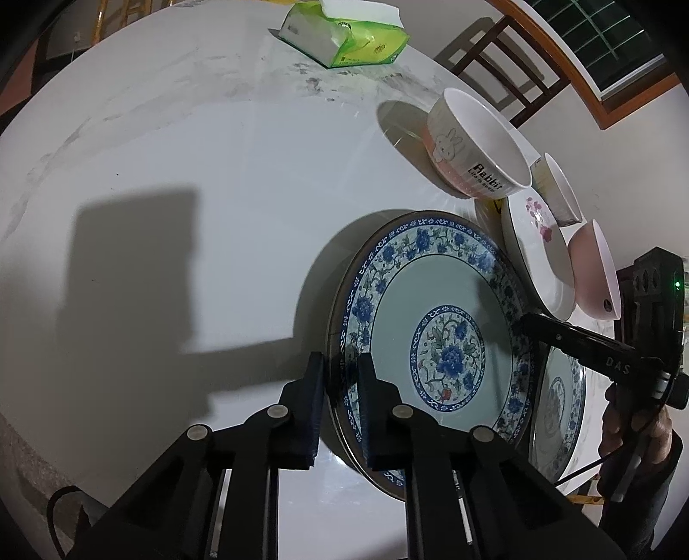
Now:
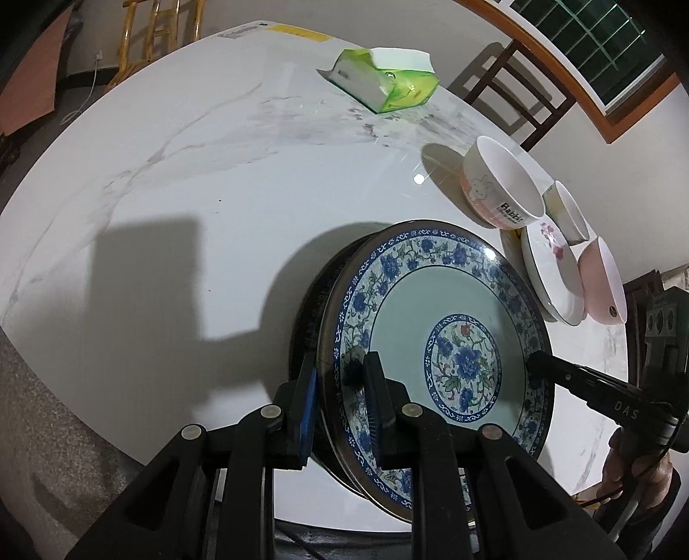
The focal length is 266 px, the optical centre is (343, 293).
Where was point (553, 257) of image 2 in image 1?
[540, 238]
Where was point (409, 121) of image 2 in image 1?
[369, 77]
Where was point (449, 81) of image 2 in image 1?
[433, 54]
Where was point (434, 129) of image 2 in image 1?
[400, 87]
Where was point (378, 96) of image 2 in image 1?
[329, 48]
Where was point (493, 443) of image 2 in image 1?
on the gripper
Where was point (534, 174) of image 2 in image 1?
[520, 148]
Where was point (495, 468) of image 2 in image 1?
on the gripper
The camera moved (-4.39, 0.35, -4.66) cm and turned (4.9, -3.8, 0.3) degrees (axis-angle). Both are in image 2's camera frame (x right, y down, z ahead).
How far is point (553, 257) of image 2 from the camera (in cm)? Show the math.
Same point in image 1: (540, 238)
Lens distortion: too large to triangulate
Depth by eye ≈ 30.8 cm
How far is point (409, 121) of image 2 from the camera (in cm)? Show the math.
Same point in image 1: (369, 77)
Lens distortion: too large to triangulate
Depth by eye ≈ 29.4 cm
